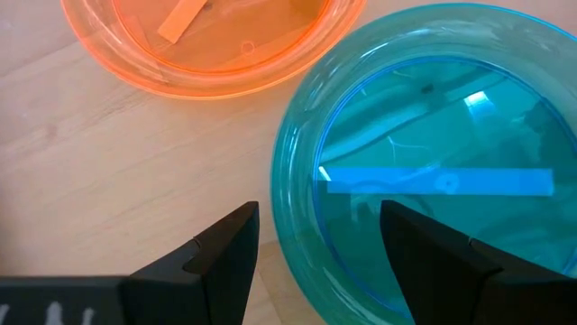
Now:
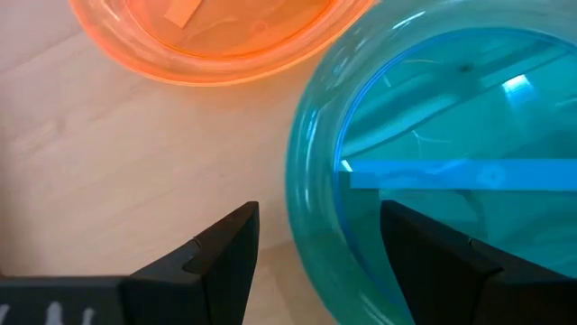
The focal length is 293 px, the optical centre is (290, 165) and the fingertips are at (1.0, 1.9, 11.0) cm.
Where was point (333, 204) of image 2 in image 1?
[313, 207]
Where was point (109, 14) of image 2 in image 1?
[103, 26]
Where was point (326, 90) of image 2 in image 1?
[304, 112]
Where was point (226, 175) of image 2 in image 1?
[214, 182]
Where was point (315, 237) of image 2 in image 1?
[297, 238]
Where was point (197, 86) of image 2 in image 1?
[188, 99]
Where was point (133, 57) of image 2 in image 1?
[127, 68]
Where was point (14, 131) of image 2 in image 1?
[4, 137]
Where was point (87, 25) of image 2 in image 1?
[81, 36]
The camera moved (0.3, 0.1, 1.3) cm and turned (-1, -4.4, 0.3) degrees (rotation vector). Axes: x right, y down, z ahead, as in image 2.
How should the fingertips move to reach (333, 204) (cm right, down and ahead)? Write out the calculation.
Same point in image 1: (313, 207)
Lens distortion: small
Without the rotation = (313, 207) rotated by (1, 4.4, -0.3) degrees = (336, 202)
Disparity in x = 336 - 333 = 3 px, too small to triangulate
Depth by eye ≈ 11.7 cm
Right of the camera = (x - centre x) · depth / focal length = (333 - 290) · 11.7 / 293 = 1.7 cm
Down from the camera = (y - centre y) · depth / focal length = (204 - 165) · 11.7 / 293 = 1.6 cm
From the fingertips = (right, down, depth) - fingertips = (1.7, 1.6, 11.7) - (1.0, 1.9, 11.0) = (0.7, -0.3, 0.7) cm
Between the fingers? maybe
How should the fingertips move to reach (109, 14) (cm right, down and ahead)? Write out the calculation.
Same point in image 1: (103, 26)
Lens distortion: small
Without the rotation = (103, 26) rotated by (1, 4.4, -0.3) degrees = (131, 27)
Disparity in x = 131 - 109 = 22 px
Pixels from centre = 131 - 290 = -159 px
Depth = (focal length · move right - pixels from centre · move ahead) / disparity = (293 · 0.3 - (-159) · 1.3) / 22 = (87.9 - (-206.7)) / 22 = 294.6 / 22 = 13.4 cm
Right of the camera ≈ -8.4 cm
Down from the camera ≈ -7.0 cm
From the fingertips = (right, down, depth) - fingertips = (-8.4, -7.0, 13.4) - (1.0, 1.9, 11.0) = (-9.4, -8.9, 2.4) cm
Between the fingers? no
